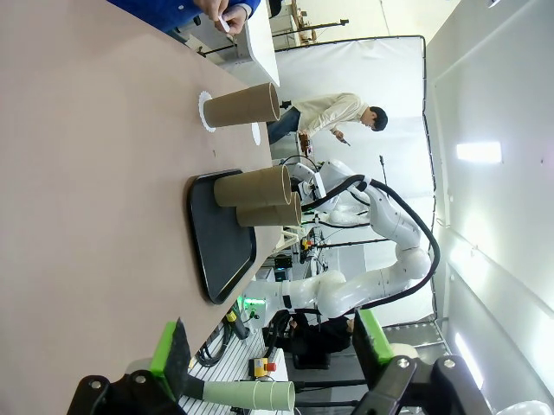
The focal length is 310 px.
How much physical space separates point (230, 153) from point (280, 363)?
103.2 centimetres

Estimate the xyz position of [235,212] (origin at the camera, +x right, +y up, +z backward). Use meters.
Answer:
(-0.098, -0.004, -0.794)

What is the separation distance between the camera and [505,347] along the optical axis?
2.164 m

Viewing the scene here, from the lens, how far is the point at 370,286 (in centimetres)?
104.2

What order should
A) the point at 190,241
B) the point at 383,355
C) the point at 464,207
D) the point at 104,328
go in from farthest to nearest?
the point at 464,207
the point at 190,241
the point at 104,328
the point at 383,355

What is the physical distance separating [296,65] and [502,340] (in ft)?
11.119

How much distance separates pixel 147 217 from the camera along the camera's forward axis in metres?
0.439

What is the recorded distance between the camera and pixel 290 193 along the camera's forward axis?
0.712 metres

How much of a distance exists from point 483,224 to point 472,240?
329 millimetres

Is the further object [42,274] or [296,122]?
[296,122]

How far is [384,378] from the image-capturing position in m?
0.088

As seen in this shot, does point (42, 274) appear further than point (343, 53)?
No

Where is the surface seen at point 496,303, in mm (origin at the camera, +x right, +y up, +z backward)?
(2156, -898, -2431)

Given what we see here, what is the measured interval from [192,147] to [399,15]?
5.705 m

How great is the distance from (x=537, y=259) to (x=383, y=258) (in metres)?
1.851

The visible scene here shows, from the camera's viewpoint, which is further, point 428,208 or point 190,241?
point 428,208

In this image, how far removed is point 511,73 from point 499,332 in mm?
2346

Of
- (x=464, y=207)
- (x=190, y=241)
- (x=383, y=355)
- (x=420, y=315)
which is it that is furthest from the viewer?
(x=420, y=315)

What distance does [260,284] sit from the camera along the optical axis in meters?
1.188

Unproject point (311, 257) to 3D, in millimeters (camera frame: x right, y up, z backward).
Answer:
(326, -415, -2782)

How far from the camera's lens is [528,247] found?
6.366ft

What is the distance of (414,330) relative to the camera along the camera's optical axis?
12.803 ft

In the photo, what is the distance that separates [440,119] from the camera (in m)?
3.669
